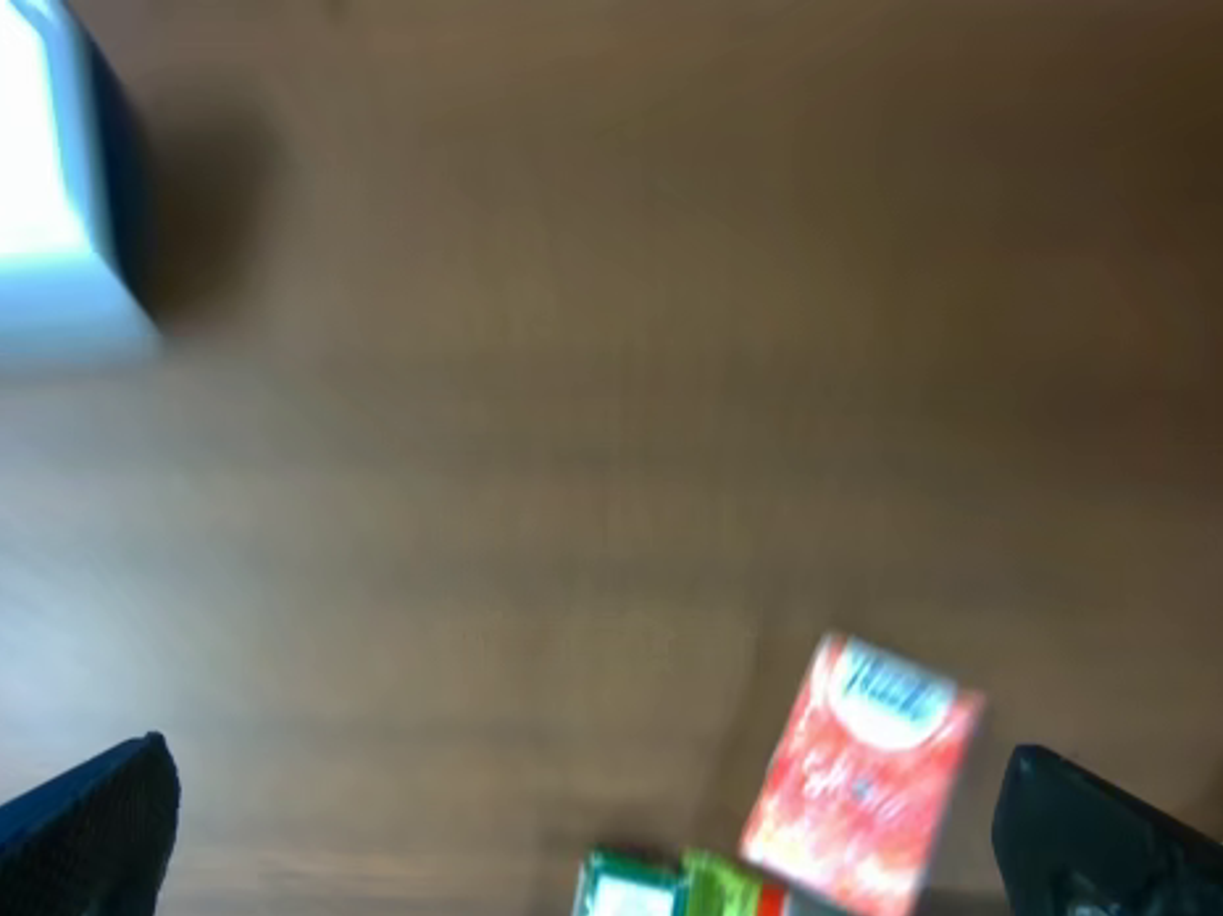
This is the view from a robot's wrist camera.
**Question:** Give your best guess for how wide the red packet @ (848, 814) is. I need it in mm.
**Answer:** 52 millimetres

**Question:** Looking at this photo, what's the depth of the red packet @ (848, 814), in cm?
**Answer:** 25.8 centimetres

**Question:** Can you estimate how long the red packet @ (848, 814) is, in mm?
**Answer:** 75 millimetres

